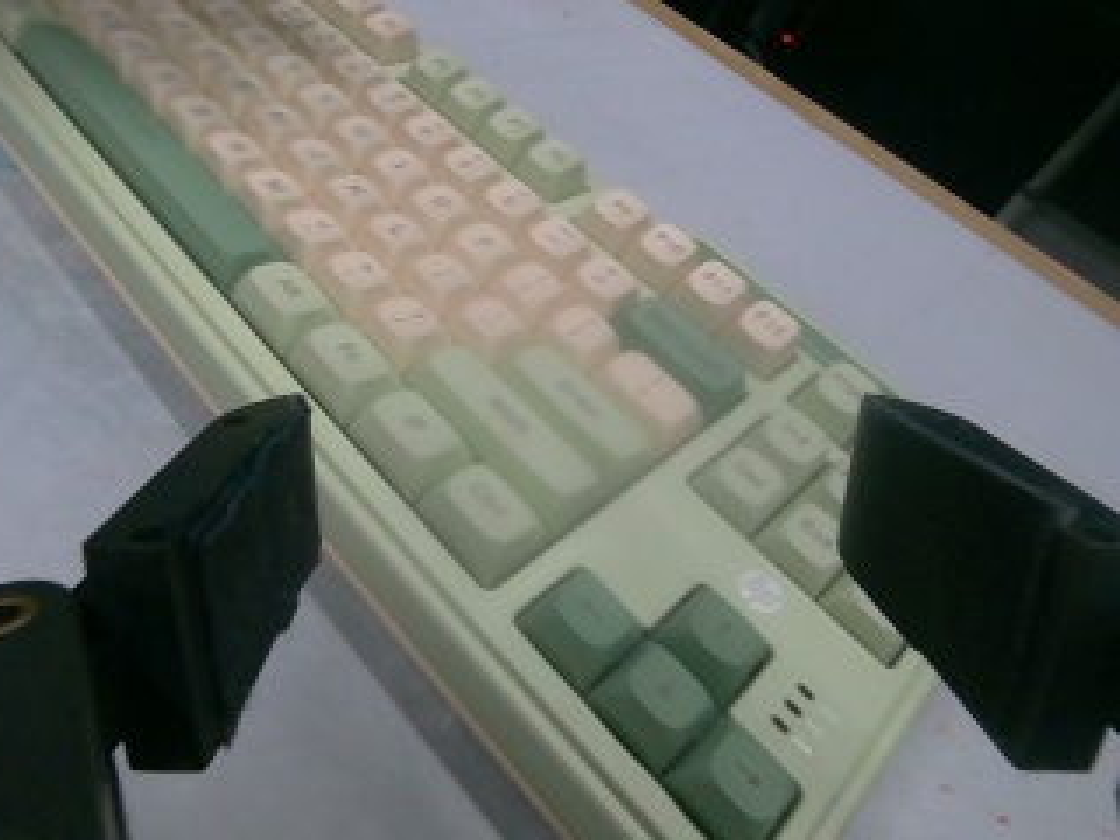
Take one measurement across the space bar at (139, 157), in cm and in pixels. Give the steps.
Physical span ≈ 1.8 cm
Opposite edges: (121, 174), (171, 129)
Apparent span = √((171 - 121)² + (174 - 129)²) = 67 px
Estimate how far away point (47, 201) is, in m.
0.212
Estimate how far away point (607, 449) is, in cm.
16.9
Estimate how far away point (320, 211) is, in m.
0.198
